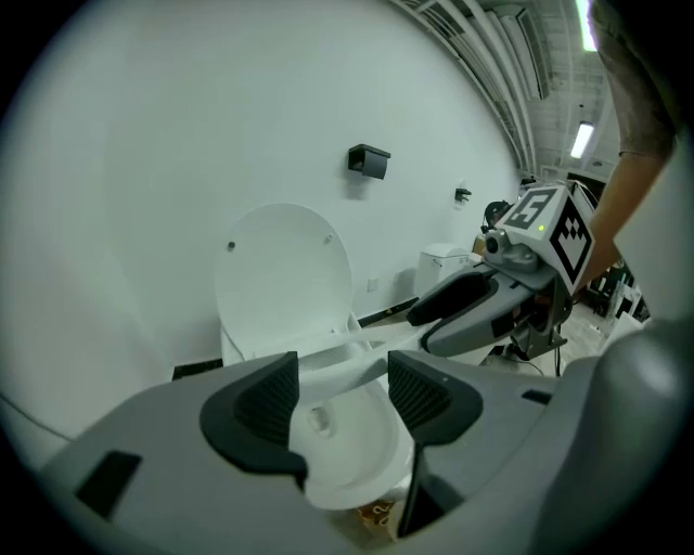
> Distance, the lid at x=283, y=272 to the spot at x=304, y=171 in centimetres? If something is missing from the image, reply "can't see it".
about 47.4 cm
